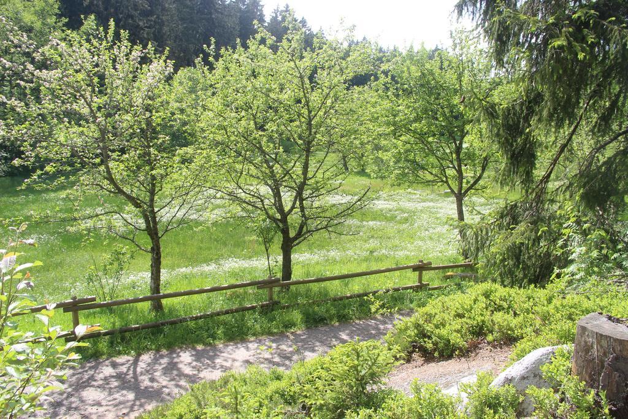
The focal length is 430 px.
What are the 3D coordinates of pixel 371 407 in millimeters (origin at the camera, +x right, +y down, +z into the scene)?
(602, 2079, 4504)

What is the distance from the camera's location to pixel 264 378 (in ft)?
23.7

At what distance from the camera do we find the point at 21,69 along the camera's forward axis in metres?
10.3

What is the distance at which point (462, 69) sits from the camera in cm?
1766

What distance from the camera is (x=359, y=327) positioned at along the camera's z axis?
1084cm

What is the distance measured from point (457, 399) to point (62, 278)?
16.2 m

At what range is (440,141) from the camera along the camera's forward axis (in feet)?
59.0

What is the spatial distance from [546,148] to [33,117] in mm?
11489

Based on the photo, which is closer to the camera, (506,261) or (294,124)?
(506,261)

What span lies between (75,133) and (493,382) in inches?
402

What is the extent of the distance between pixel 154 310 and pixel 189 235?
1062 centimetres

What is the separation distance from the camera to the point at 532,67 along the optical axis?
7.66 m

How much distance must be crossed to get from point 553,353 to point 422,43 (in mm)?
16952

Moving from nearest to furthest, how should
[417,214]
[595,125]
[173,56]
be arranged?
1. [595,125]
2. [417,214]
3. [173,56]

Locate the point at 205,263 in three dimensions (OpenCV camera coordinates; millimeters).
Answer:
(-4674, 2331, 18531)

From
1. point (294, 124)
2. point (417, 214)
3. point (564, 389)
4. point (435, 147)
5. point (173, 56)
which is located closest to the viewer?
point (564, 389)

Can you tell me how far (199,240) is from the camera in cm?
2131

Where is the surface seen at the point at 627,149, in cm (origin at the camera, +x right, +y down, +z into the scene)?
(530, -101, 727)

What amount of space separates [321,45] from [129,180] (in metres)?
6.57

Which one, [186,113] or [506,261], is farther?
[186,113]

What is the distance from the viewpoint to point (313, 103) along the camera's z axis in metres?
12.1

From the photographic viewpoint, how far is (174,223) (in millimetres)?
21953

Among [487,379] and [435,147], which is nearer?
[487,379]
